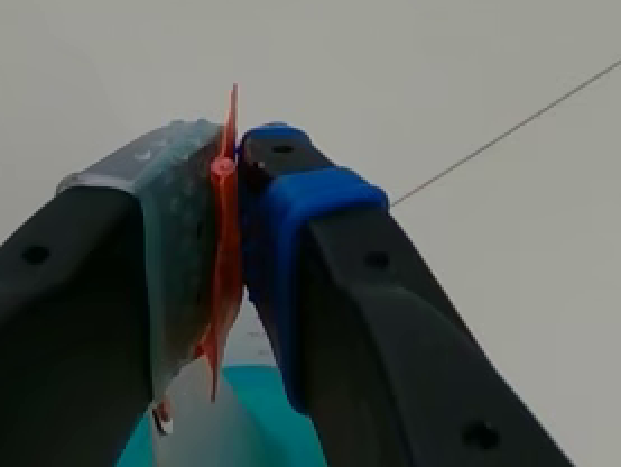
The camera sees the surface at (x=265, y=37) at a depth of 0.366 metres.
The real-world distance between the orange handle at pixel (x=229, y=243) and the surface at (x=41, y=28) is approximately 0.280 metres.
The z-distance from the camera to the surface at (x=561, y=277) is 0.309 metres.
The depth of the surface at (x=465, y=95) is 0.350 metres.
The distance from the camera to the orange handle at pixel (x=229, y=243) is 0.125 metres.
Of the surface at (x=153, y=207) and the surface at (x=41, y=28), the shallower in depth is the surface at (x=153, y=207).
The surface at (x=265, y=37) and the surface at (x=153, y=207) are 0.272 metres apart.
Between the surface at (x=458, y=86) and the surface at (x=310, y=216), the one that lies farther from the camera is the surface at (x=458, y=86).
